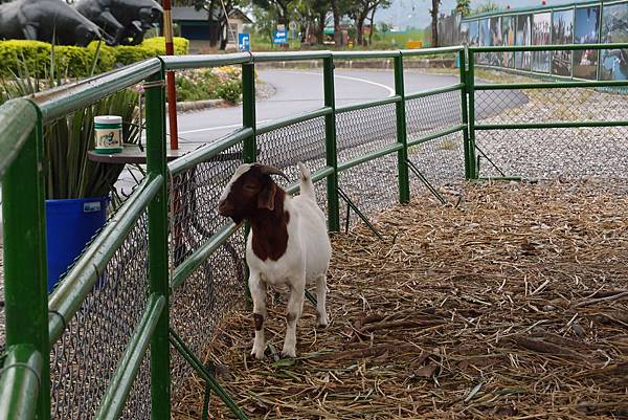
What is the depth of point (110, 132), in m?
5.402
